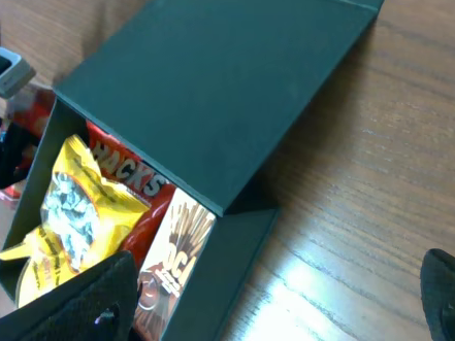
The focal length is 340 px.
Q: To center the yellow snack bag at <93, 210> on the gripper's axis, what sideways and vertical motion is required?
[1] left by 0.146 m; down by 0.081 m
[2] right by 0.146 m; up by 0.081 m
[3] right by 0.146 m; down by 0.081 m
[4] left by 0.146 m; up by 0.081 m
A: 1
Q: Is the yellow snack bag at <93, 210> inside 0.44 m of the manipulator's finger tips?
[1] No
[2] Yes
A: 2
